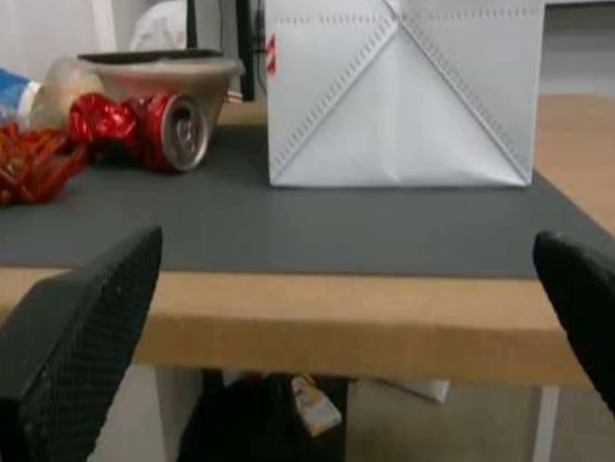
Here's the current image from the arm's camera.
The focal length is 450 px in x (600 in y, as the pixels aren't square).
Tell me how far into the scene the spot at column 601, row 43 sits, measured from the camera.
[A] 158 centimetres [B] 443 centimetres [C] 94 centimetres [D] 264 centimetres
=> [D] 264 centimetres
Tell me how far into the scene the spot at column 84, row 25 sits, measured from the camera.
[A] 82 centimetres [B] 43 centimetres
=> [A] 82 centimetres
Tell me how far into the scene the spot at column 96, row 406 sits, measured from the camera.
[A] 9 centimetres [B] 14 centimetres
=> [A] 9 centimetres
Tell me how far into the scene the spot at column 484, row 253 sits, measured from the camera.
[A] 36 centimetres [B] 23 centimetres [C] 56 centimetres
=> [B] 23 centimetres
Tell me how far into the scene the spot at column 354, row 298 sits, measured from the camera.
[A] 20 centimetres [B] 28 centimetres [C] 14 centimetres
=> [A] 20 centimetres
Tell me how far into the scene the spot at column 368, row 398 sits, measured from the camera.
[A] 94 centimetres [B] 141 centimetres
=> [B] 141 centimetres
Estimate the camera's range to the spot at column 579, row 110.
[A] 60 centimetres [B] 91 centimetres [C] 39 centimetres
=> [A] 60 centimetres
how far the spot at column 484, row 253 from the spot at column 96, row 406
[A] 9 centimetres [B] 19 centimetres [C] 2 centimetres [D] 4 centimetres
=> [B] 19 centimetres
